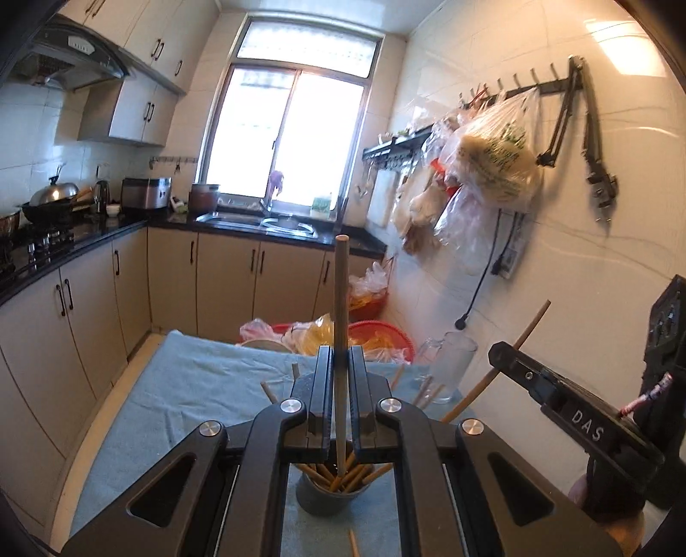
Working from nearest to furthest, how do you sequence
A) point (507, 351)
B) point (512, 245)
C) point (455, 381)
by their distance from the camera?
point (507, 351), point (455, 381), point (512, 245)

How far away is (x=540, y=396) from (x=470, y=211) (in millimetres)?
699

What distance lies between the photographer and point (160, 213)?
1.335m

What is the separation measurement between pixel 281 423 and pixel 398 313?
1.199 meters

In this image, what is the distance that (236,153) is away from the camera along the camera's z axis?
1.732m

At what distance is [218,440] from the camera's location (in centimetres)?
5.8

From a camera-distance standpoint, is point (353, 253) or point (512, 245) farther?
point (353, 253)

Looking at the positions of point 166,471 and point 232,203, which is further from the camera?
point 232,203

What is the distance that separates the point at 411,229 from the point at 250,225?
3.107ft

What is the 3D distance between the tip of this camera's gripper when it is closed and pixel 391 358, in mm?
851

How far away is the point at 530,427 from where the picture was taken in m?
0.429

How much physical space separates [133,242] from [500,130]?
1.626 meters

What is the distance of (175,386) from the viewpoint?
38.7 centimetres

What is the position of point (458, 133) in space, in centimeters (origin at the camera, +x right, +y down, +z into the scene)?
(28.3, -36.7, 51.3)

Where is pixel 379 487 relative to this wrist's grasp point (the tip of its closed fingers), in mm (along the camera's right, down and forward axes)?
(58, 271, 181)

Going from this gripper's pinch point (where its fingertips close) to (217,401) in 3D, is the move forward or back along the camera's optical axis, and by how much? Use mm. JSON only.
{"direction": "forward", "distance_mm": 265}

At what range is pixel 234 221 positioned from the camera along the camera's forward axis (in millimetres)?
1519

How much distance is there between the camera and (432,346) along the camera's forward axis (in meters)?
0.545

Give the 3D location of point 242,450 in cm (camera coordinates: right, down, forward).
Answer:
(-2.8, 4.7, 6.1)

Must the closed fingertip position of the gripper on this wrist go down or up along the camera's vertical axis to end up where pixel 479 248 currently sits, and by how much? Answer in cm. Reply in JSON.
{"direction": "up", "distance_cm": 14.3}

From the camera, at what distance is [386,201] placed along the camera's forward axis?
1.535 meters

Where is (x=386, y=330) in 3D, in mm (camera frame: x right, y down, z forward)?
(182, 177, 1033)

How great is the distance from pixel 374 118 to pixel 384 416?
6.892ft

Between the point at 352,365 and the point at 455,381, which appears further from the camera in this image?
the point at 455,381

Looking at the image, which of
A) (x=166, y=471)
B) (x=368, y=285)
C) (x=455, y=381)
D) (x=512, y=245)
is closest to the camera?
(x=166, y=471)

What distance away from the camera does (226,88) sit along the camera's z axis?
148.2 cm

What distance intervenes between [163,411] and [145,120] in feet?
5.749
